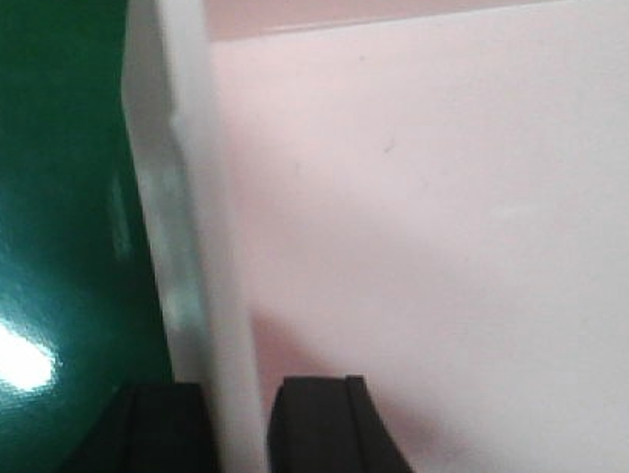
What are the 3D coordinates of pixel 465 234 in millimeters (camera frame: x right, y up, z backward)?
(40, 1, -207)

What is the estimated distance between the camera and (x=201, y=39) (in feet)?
0.281

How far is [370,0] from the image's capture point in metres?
0.193

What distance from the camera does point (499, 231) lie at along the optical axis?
0.209 metres

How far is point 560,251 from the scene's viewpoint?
21.4 cm

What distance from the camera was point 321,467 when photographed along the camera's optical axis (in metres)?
0.087

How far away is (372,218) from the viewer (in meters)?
0.201

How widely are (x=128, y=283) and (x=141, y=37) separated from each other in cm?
10.3

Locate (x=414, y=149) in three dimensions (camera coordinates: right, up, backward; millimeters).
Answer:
(26, 23, -205)

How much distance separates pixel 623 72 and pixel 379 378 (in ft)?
0.365

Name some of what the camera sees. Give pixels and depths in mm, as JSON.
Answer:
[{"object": "bin", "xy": [505, 244], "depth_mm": 210}]

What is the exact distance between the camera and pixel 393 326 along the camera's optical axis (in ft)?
0.660

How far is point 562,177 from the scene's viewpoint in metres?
0.215

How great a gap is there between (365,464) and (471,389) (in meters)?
0.122

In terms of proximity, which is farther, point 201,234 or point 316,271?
point 316,271

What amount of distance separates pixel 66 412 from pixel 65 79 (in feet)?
0.309

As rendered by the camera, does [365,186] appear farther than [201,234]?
Yes

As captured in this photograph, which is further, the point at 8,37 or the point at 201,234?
the point at 8,37
